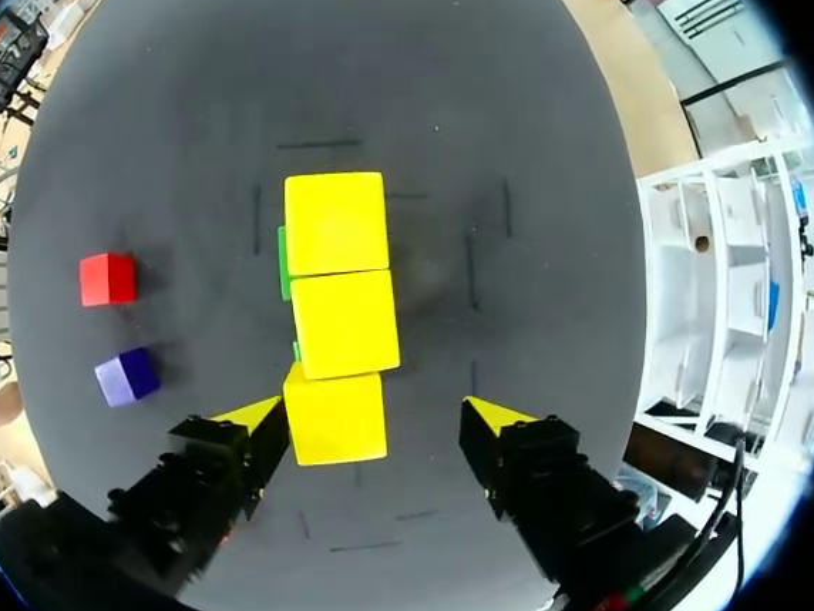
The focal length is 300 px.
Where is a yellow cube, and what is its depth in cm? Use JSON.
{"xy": [333, 211], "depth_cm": 8.3}
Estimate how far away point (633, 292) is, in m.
0.206
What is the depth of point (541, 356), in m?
0.192
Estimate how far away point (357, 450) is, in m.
0.087
